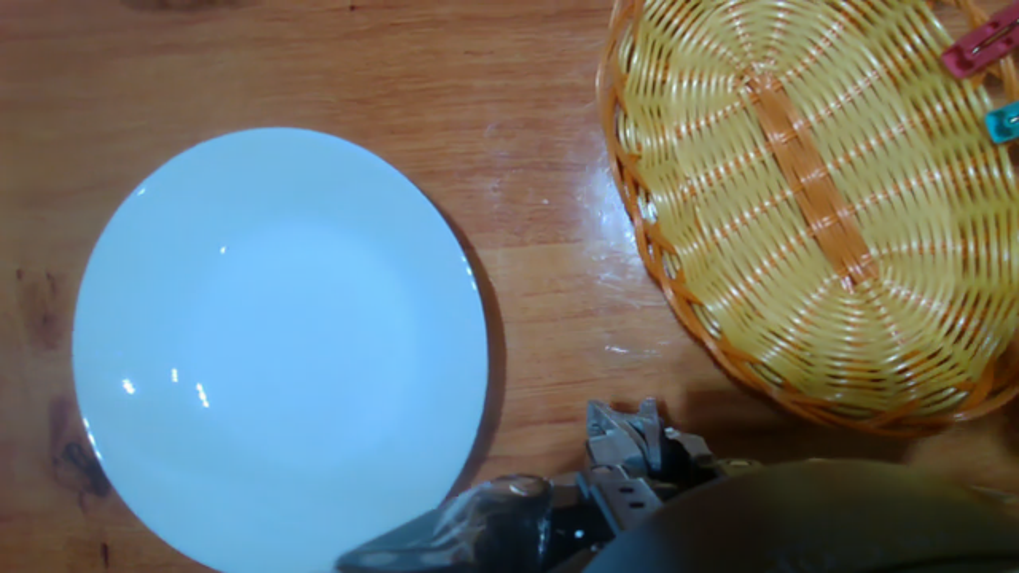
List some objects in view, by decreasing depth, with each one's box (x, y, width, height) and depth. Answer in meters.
white plate: [73, 129, 414, 444]; 0.358 m
yellow wicker basket: [599, 0, 420, 435]; 0.301 m
red clothespin: [943, 2, 76, 76]; 0.260 m

